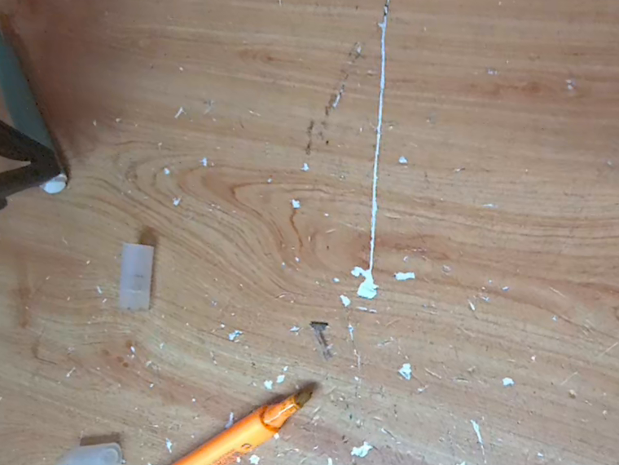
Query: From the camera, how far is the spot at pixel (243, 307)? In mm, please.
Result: 313 mm
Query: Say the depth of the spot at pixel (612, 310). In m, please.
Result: 0.209 m
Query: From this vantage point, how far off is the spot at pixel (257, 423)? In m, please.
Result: 0.284 m
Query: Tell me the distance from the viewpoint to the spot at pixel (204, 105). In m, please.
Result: 0.341 m
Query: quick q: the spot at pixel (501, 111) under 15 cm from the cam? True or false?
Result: false
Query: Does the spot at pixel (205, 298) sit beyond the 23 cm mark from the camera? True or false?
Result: true
